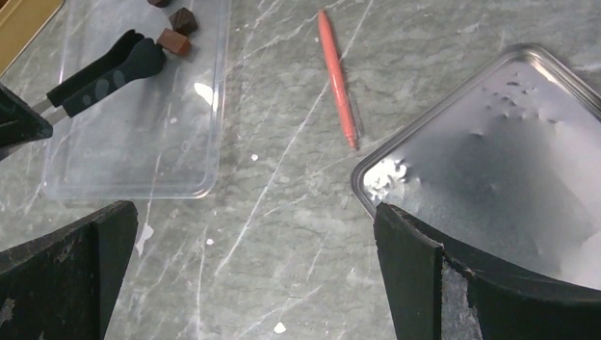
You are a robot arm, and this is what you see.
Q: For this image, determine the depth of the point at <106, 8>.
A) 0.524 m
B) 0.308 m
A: A) 0.524 m
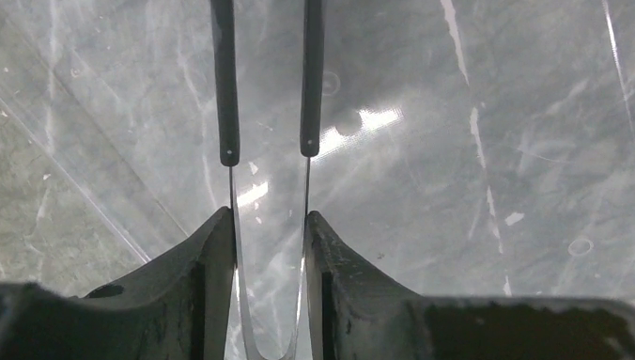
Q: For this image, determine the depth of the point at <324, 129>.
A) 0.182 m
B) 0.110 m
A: A) 0.182 m
